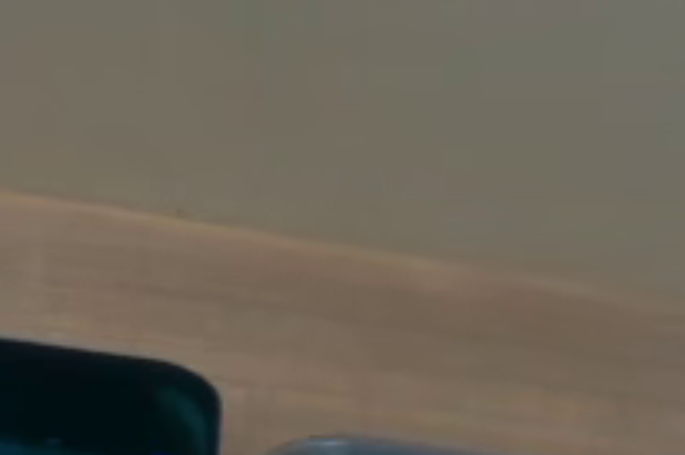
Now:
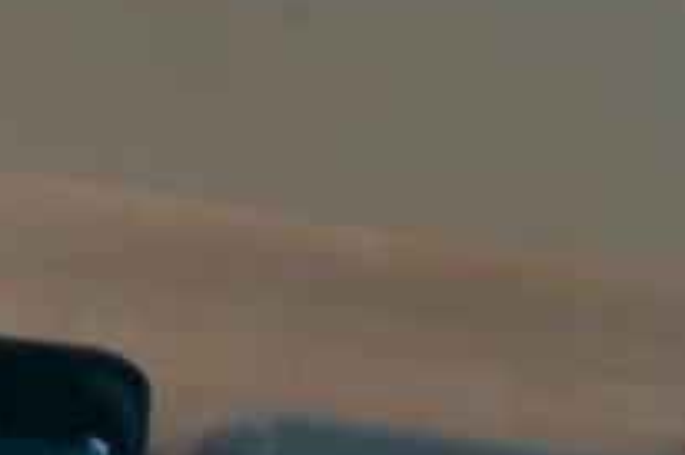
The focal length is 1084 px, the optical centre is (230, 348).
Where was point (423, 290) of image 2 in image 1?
[494, 321]
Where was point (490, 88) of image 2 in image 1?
[562, 117]
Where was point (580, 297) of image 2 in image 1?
[655, 331]
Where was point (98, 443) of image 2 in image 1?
out of view
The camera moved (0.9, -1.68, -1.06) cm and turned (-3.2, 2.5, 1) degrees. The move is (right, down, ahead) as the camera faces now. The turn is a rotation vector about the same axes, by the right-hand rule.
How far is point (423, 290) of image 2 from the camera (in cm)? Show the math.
In image 1: (494, 321)
Lens distortion: small
Corrected for the turn = (494, 321) rotated by (3.2, -2.5, -1) degrees = (444, 257)
Parallax in y = 257 − 290 = -33 px
Pixels from centre = 257 − 348 = -91 px
Depth = (focal length × move down − pixels from centre × move ahead) ÷ parallax = (1084 × (-1.68) − (-91) × (-1.06)) ÷ (-33) = (-1821.12 − 96.46) ÷ (-33) = -1917.58 ÷ (-33) = 58.1 cm
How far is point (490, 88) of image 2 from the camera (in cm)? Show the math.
In image 1: (562, 117)
Lens distortion: small
Corrected for the turn = (562, 117) rotated by (3.2, -2.5, -1) degrees = (510, 51)
Parallax in y = 51 − 88 = -37 px
Pixels from centre = 51 − 348 = -297 px
Depth = (focal length × move down − pixels from centre × move ahead) ÷ parallax = (1084 × (-1.68) − (-297) × (-1.06)) ÷ (-37) = (-1821.12 − 314.82) ÷ (-37) = -2135.94 ÷ (-37) = 57.7 cm
